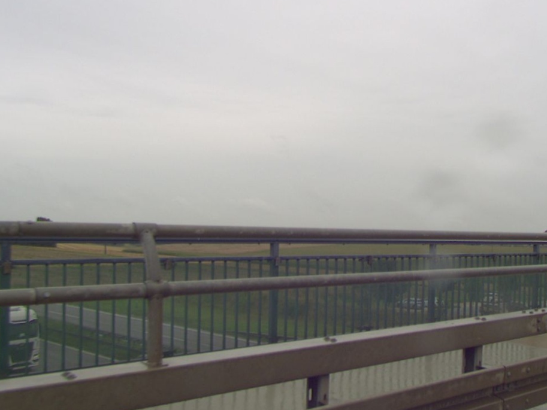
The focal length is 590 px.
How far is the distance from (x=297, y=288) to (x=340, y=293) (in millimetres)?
639

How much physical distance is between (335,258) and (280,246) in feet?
2.28

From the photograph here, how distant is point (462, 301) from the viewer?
25.3 ft

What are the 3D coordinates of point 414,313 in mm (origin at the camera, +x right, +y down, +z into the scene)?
(1741, 1283, 7124)

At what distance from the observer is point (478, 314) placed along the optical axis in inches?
309

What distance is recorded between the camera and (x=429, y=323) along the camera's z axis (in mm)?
7291

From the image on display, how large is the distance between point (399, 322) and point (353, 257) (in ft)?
3.54

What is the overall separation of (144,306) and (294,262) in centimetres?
164

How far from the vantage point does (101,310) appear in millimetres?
4997

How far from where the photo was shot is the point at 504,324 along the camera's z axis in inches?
320

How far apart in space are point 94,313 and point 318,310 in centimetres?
232

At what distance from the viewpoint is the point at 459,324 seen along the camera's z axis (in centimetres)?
769

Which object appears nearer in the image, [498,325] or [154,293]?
[154,293]

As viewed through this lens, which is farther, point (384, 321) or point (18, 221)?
point (384, 321)

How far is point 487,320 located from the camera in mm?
8054

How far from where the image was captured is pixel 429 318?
7298 millimetres

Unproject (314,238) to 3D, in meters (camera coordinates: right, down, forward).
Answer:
(0.45, 0.35, 6.32)

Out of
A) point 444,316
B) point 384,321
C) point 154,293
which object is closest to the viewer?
point 154,293

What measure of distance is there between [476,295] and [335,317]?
254 centimetres

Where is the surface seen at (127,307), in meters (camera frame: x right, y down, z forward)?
(-1.21, 0.83, 5.09)

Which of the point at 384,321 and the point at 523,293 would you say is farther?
the point at 523,293

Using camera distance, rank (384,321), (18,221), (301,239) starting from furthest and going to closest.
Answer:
(384,321)
(301,239)
(18,221)

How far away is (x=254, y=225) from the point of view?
2.97 meters
